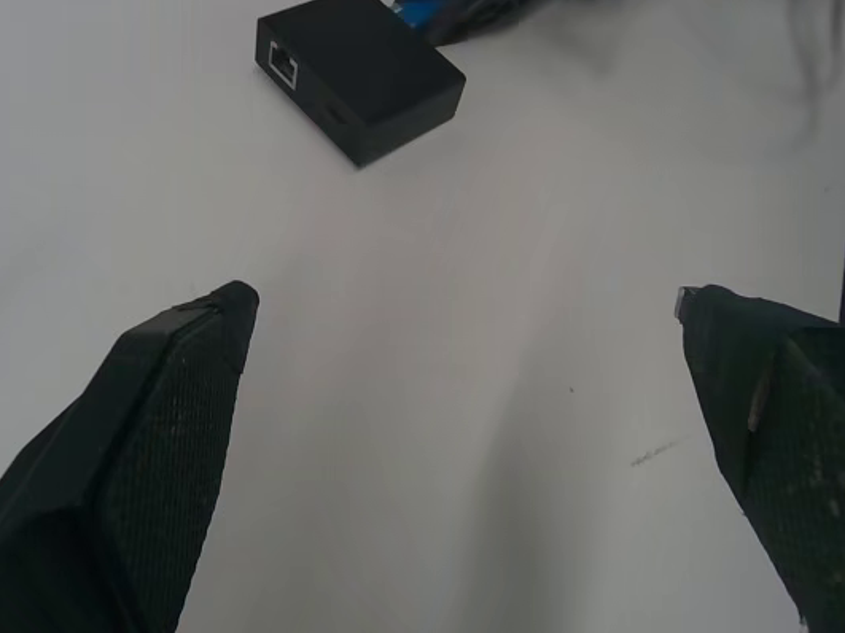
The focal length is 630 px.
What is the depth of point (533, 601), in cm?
14.2
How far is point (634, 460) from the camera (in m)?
0.166
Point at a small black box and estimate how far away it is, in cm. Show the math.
Position in the image: (341, 53)
Opposite edges: (296, 6), (423, 133)
Apparent size = √((423 − 296)² + (133 − 6)²) = 180 px
True size ≈ 5.8 cm
Depth = focal length × true size ÷ apparent size = 630 × 5.8 ÷ 180 = 20.3 cm
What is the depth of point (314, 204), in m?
0.186
